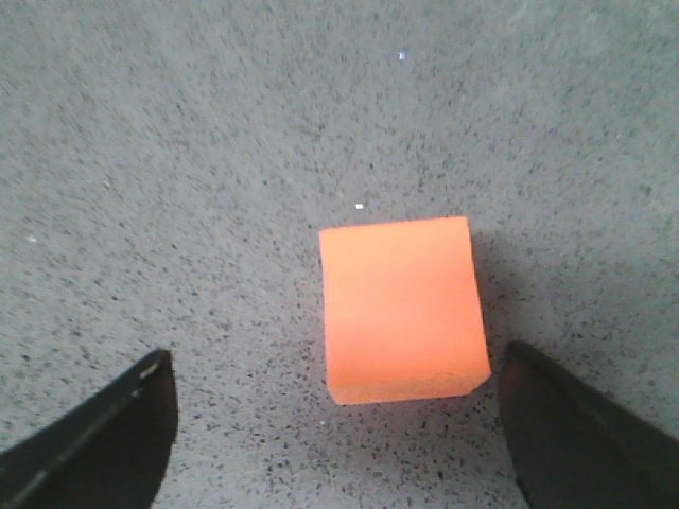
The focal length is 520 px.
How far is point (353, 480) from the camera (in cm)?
22.9
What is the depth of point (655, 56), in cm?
30.6
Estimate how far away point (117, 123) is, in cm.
31.7
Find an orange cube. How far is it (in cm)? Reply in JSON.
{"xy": [404, 322], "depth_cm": 19.3}
